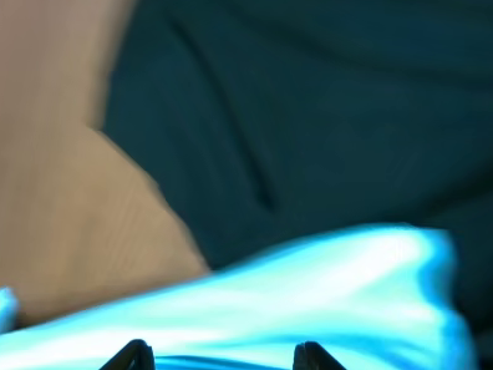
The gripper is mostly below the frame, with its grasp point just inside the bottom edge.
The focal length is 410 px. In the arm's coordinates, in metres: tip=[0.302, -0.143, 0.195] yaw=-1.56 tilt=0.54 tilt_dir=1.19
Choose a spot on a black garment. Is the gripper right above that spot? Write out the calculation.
Black garment: pixel (320, 110)
Where the gripper would land: (371, 205)
Offset right in the image ≈ -0.039 m
Offset up in the image ≈ 0.061 m
Image right, in the arm's axes = (cos(yaw), sin(yaw)) = (cos(-1.56), sin(-1.56)) = (0.011, -1.000)
Image up, in the arm's axes = (-sin(yaw), cos(yaw)) = (1.000, 0.011)
Move = offset right * image right + offset up * image up = -0.039 * (0.011, -1.000) + 0.061 * (1.000, 0.011) = (0.061, 0.040) m
Target = tip + move = (0.302, -0.143) + (0.061, 0.040) = (0.363, -0.103) m
Length of the move = sqrt(0.061^2 + 0.040^2) = 0.073 m
Lined up (within 0.02 m)? 0.073 >= 0.02, so no
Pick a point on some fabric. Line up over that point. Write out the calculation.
Fabric: pixel (345, 290)
Where the gripper would land: (371, 205)
Offset right in the image ≈ -0.013 m
Offset up in the image ≈ -0.063 m
Image right, in the arm's axes = (cos(yaw), sin(yaw)) = (cos(-1.56), sin(-1.56)) = (0.011, -1.000)
Image up, in the arm's axes = (-sin(yaw), cos(yaw)) = (1.000, 0.011)
Move = offset right * image right + offset up * image up = -0.013 * (0.011, -1.000) + (-0.063) * (1.000, 0.011) = (-0.063, 0.012) m
Target = tip + move = (0.302, -0.143) + (-0.063, 0.012) = (0.239, -0.131) m
Length of the move = sqrt((-0.063)^2 + 0.012^2) = 0.064 m
Lined up to begin with (within 0.02 m)? 0.064 >= 0.02, so no
